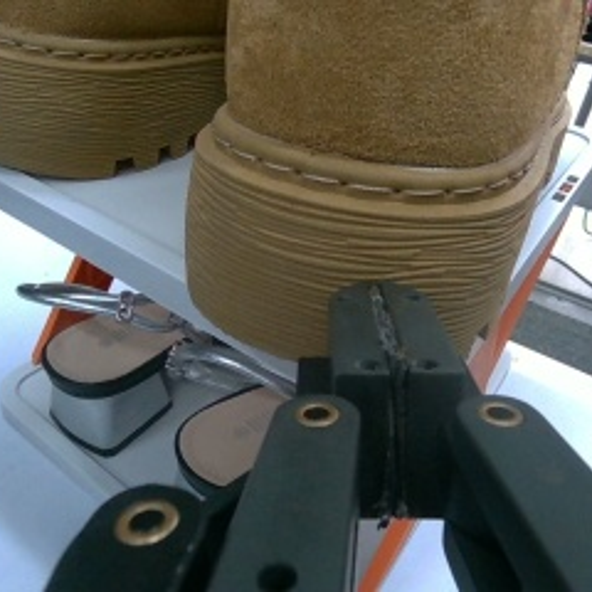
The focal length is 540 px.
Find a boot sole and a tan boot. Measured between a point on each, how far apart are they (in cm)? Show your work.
Boot sole: at (312, 223), depth ≈ 10.4 cm
Tan boot: at (383, 134), depth ≈ 12.0 cm
Difference in the image plane ≈ 2.7 cm
Depth difference = 12.0 - 10.4 = 1.6 cm
Total distance = √(difference in the image plane² + depth difference²) = √(2.7² + 1.6²) = 3.1 cm
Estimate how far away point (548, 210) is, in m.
0.210
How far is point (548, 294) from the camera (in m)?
1.638
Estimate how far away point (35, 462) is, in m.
0.287
